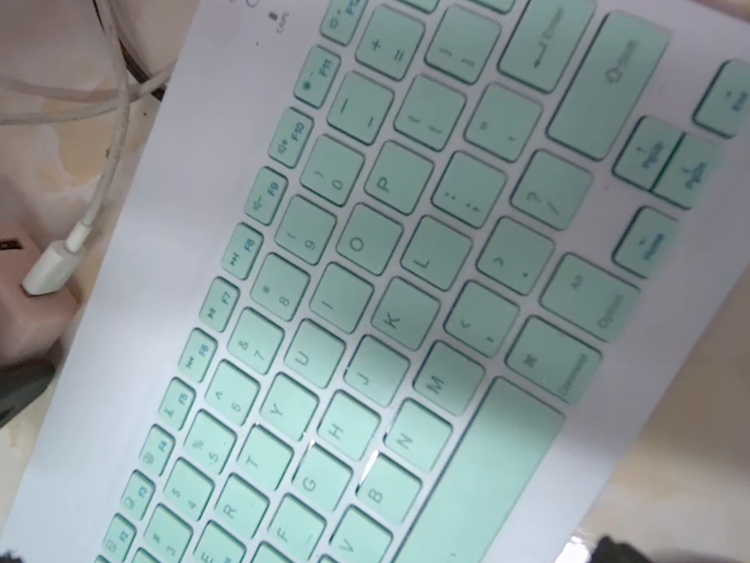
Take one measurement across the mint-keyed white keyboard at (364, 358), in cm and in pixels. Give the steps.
Physical span ≈ 15.4 cm
Edge pixels: (108, 257), (617, 459)
Span in the image = √((617 - 108)² + (459 - 257)²) = 548 px
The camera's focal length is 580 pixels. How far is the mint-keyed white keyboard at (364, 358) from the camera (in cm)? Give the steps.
Depth = focal length · physical span / span in the image = 580 · 15.4 / 548 = 16.3 cm
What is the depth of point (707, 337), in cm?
14.0
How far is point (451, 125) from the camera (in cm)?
15.0
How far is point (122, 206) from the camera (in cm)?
19.4
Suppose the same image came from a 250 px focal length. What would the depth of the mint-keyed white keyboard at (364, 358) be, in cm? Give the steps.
Depth = focal length · physical span / span in the image = 250 · 15.4 / 548 = 7.0 cm
